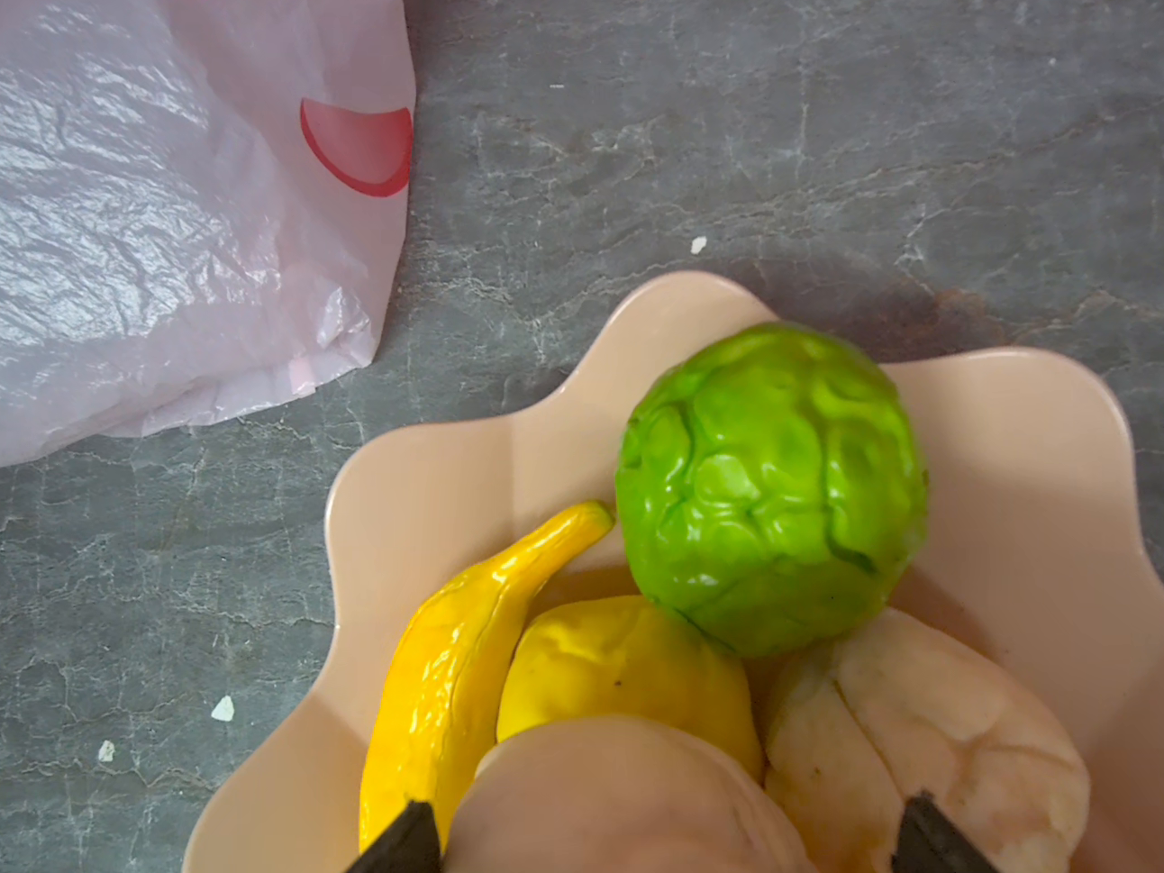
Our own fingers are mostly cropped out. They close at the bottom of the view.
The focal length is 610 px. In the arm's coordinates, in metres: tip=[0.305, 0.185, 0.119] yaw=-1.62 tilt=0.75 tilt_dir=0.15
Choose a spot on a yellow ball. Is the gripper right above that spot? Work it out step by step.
Yellow ball: pixel (606, 655)
Where the gripper would land: (712, 752)
Gap right in the image ≈ -0.018 m
Gap up in the image ≈ 0.027 m
Image right, in the arm's axes = (cos(yaw), sin(yaw)) = (cos(-1.62), sin(-1.62)) = (-0.049, -0.999)
Image up, in the arm's axes = (-sin(yaw), cos(yaw)) = (0.999, -0.049)
Move = gap right * image right + gap up * image up = -0.018 * (-0.049, -0.999) + 0.027 * (0.999, -0.049) = (0.028, 0.017) m
Goal = tip + move = (0.305, 0.185) + (0.028, 0.017) = (0.333, 0.202) m
Distance to move = sqrt(0.028^2 + 0.017^2) = 0.033 m
Lined up (within 0.02 m)? 0.033 >= 0.02, so no
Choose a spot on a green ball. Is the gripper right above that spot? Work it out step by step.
Green ball: pixel (774, 475)
Where the gripper would land: (712, 752)
Gap right in the image ≈ 0.022 m
Gap up in the image ≈ 0.056 m
Image right, in the arm's axes = (cos(yaw), sin(yaw)) = (cos(-1.62), sin(-1.62)) = (-0.049, -0.999)
Image up, in the arm's axes = (-sin(yaw), cos(yaw)) = (0.999, -0.049)
Move = gap right * image right + gap up * image up = 0.022 * (-0.049, -0.999) + 0.056 * (0.999, -0.049) = (0.055, -0.025) m
Goal = tip + move = (0.305, 0.185) + (0.055, -0.025) = (0.360, 0.160) m
Distance to move = sqrt(0.055^2 + (-0.025)^2) = 0.060 m
Lined up (within 0.02 m)? 0.060 >= 0.02, so no
